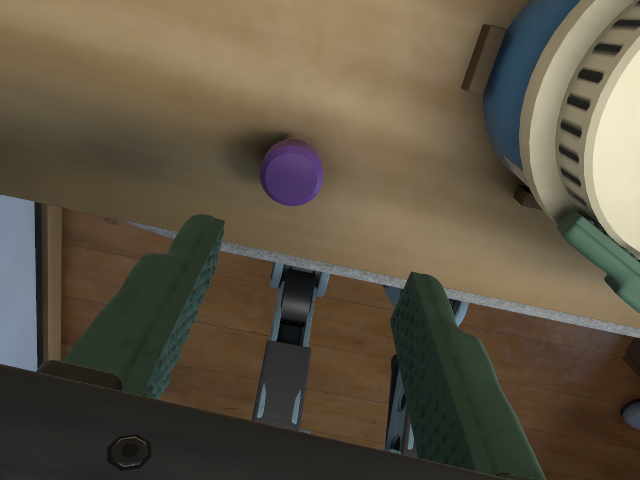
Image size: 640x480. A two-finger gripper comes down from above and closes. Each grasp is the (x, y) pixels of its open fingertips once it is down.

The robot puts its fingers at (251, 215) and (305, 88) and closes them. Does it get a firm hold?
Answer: Yes

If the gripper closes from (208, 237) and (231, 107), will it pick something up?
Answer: No

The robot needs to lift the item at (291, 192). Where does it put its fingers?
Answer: [[244, 152], [343, 172]]

